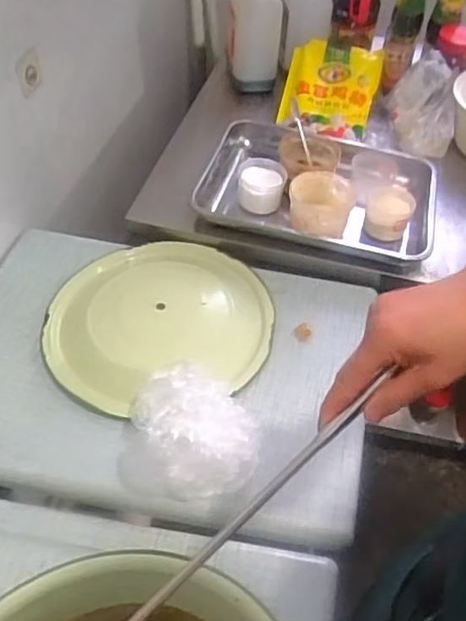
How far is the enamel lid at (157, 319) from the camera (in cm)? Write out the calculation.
Endpoints: (40, 334), (273, 332)
Physical size: about 32.3 cm
Apparent size = sqrt((273 - 40)^2 + (334 - 332)^2) = 233 px
Focal length: about 610 px
Depth = focal length * physical size / apparent size = 610 * 32.3 / 233 = 84.6 cm
